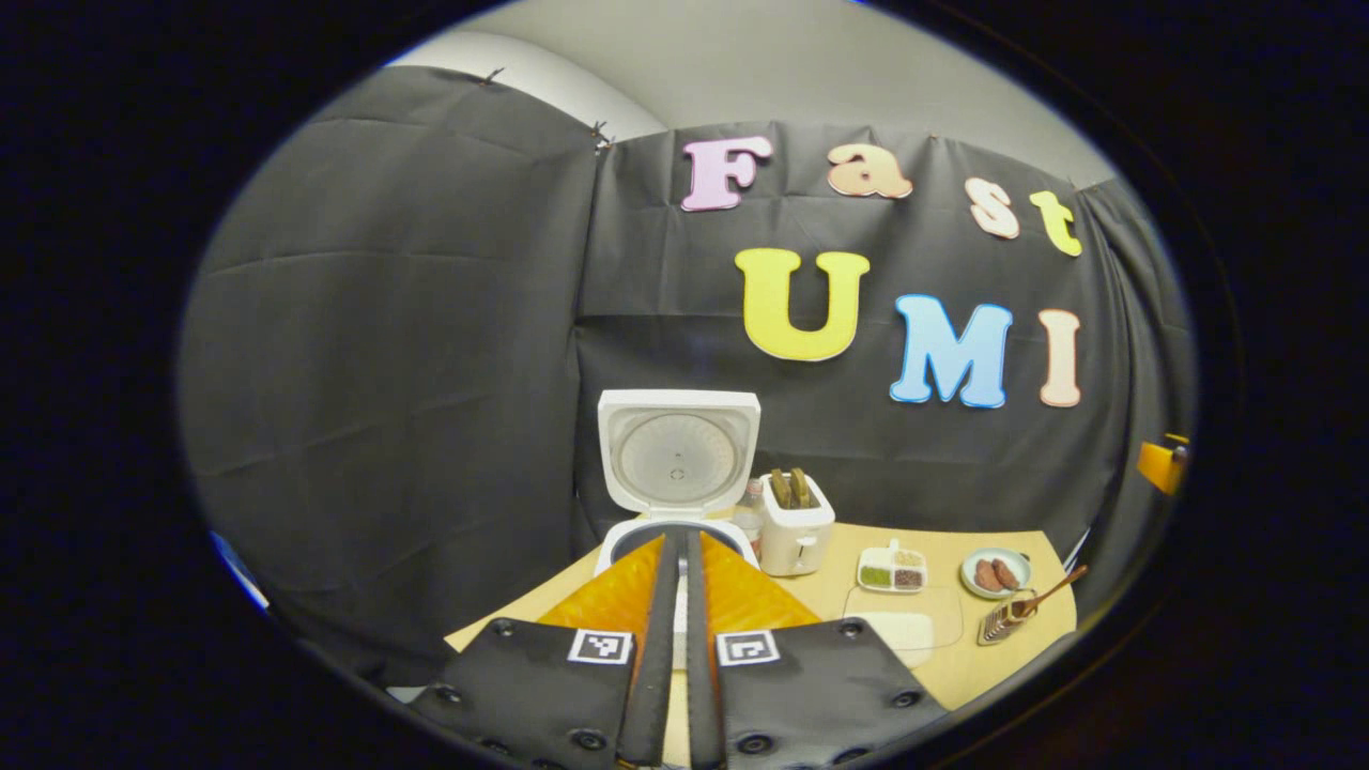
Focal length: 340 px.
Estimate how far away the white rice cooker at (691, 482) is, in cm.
63.4
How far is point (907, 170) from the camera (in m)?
0.688
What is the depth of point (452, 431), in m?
0.746
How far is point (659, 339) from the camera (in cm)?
107.0
